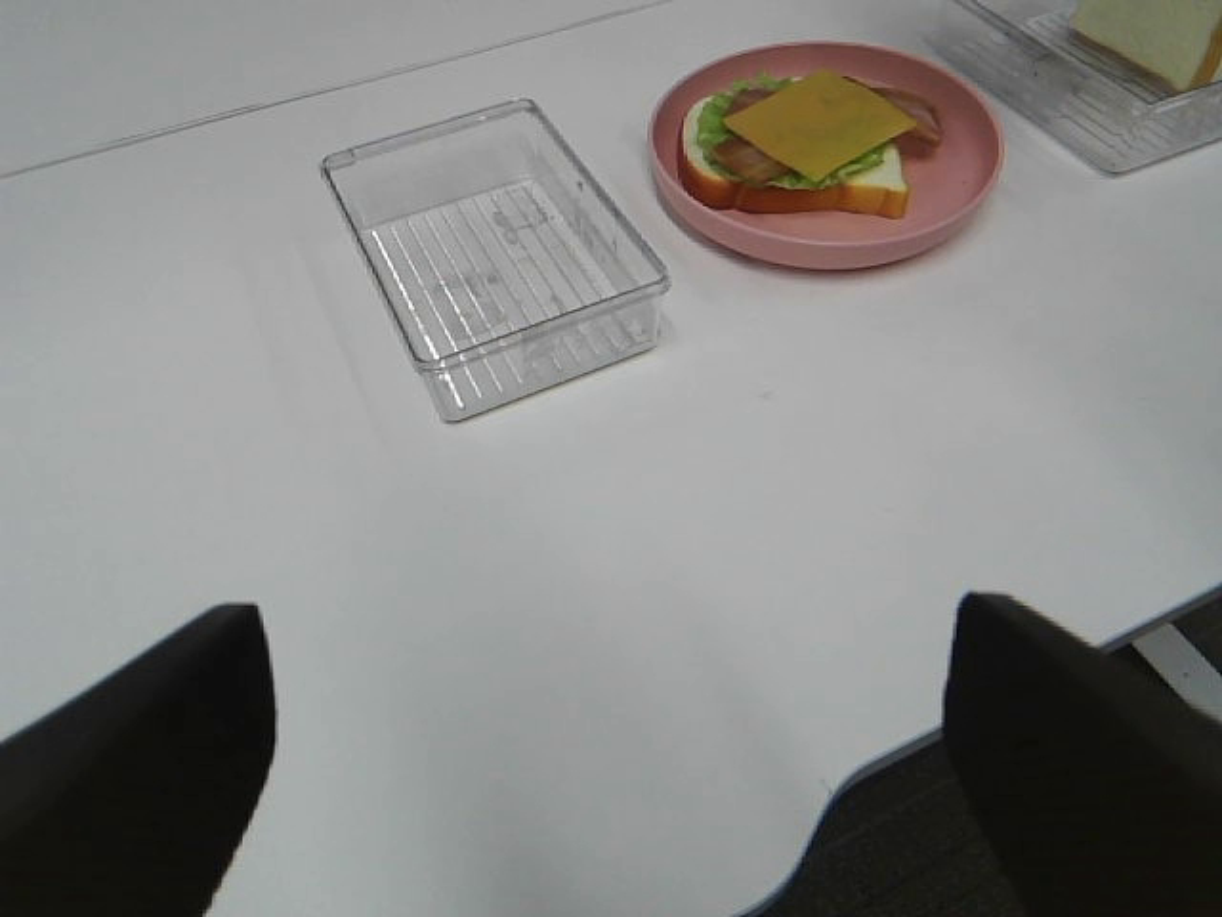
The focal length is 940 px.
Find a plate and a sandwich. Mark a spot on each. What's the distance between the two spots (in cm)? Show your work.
Plate: at (951, 180), depth ≈ 57.1 cm
Sandwich: at (770, 144), depth ≈ 55.2 cm
Gap in the image plane ≈ 11.3 cm
Depth gap = 57.1 − 55.2 = 1.9 cm
Straight-line distance = √(gap in the image plane² + depth gap²) = √(11.3² + 1.9²) = 11.5 cm
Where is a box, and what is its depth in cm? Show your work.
Position in the image: (520, 285)
Edges: (386, 301), (605, 197)
Size in pixels = √((605 − 386)² + (301 − 197)²) = 242 px
Real size ≈ 13.6 cm
Distance from the camera = focal length × real size / size in pixels = 940 × 13.6 / 242 = 52.8 cm
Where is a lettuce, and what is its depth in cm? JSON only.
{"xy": [711, 123], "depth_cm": 58.5}
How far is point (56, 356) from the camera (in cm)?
51.5
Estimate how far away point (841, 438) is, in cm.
45.6
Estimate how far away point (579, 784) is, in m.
0.353
